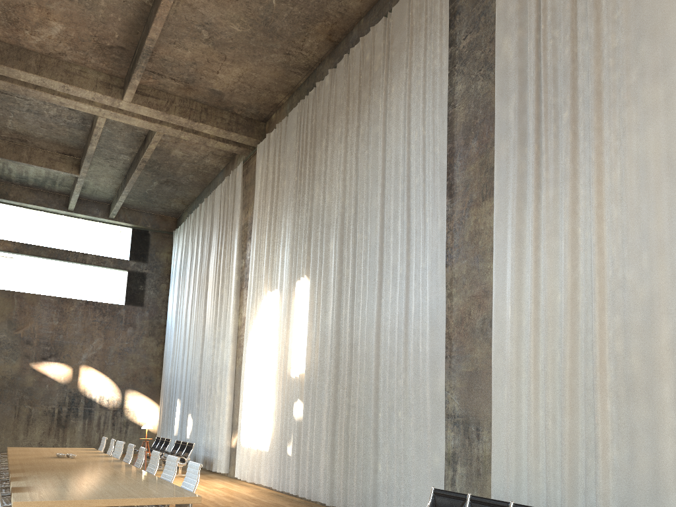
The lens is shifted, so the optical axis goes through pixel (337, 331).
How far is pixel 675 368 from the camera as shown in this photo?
5.12m

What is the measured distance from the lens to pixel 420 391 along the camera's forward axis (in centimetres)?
822

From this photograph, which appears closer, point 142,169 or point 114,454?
point 114,454

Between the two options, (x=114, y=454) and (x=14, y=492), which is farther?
(x=114, y=454)

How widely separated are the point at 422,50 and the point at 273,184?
5.87m

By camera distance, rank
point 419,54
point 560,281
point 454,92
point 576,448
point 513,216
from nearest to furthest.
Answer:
1. point 576,448
2. point 560,281
3. point 513,216
4. point 454,92
5. point 419,54

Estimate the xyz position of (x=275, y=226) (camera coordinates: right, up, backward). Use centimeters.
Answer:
(-147, 250, -1370)

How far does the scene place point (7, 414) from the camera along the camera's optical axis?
788 inches

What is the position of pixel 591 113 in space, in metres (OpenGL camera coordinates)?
(2.68, 2.31, -6.12)

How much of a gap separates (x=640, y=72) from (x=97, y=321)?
66.3 ft

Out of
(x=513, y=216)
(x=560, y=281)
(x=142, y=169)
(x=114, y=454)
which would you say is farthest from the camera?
(x=142, y=169)

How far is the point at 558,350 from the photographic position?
6.25 metres

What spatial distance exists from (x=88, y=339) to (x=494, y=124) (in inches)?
715

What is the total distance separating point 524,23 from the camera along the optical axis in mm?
7260

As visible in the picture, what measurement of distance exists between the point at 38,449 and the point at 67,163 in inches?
414

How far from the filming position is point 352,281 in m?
10.2

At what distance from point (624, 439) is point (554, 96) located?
12.9 ft

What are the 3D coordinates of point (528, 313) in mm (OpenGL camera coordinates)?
(2157, 204, -6570)

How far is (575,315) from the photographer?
6.09 meters

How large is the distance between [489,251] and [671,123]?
2.59 meters

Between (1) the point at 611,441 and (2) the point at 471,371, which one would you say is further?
(2) the point at 471,371

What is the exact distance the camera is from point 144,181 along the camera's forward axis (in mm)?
19869

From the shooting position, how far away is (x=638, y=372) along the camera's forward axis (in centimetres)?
540
